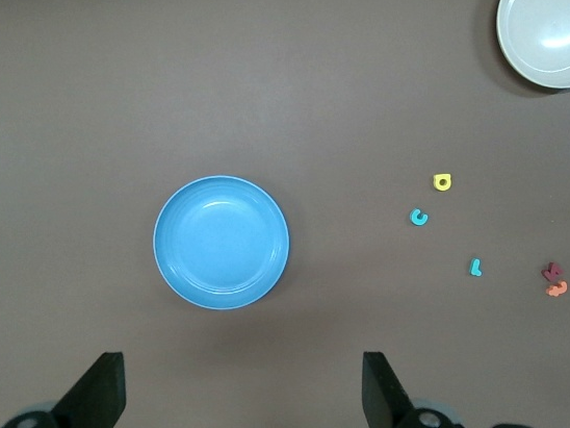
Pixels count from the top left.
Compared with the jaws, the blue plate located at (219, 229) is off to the left.
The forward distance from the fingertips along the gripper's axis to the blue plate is 44 cm.
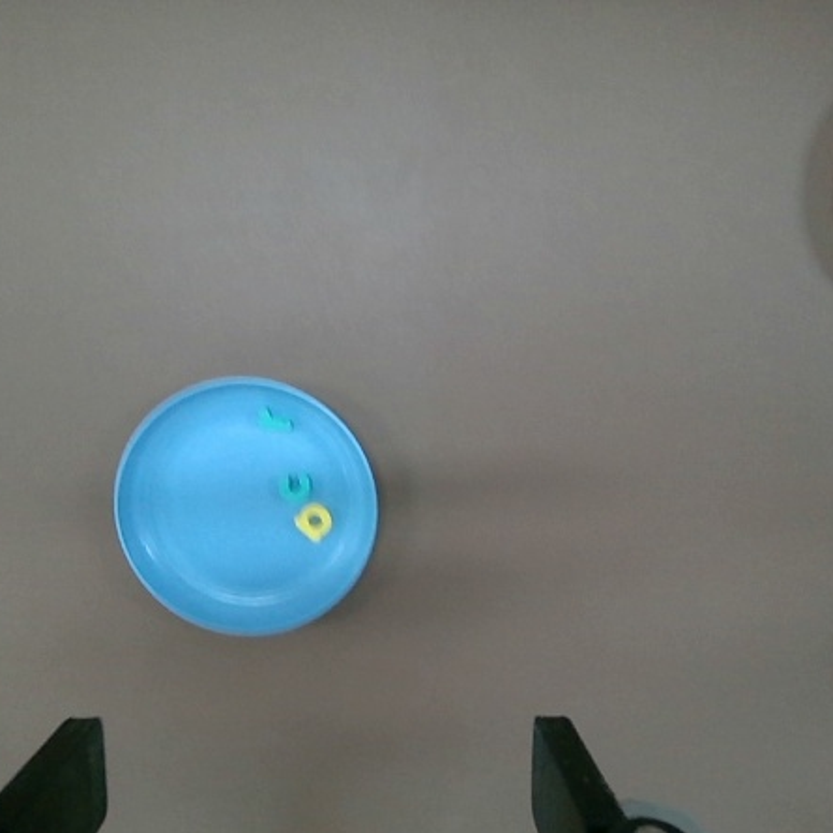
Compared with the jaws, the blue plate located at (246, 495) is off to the left.
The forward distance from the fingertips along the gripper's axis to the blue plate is 40 cm.
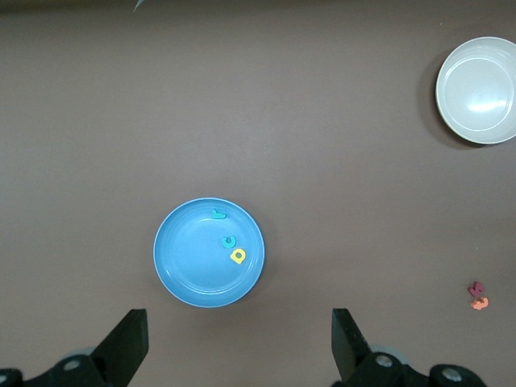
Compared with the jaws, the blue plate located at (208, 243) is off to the left.
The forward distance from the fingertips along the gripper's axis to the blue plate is 41 cm.
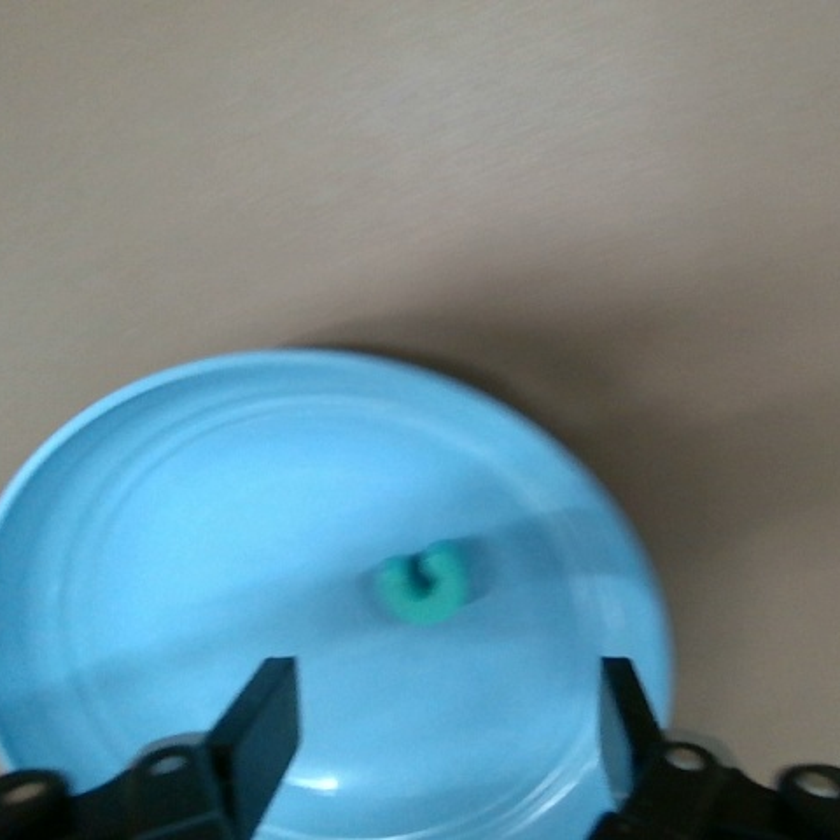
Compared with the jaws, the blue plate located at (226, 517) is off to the left.
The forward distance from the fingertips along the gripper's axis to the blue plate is 3 cm.
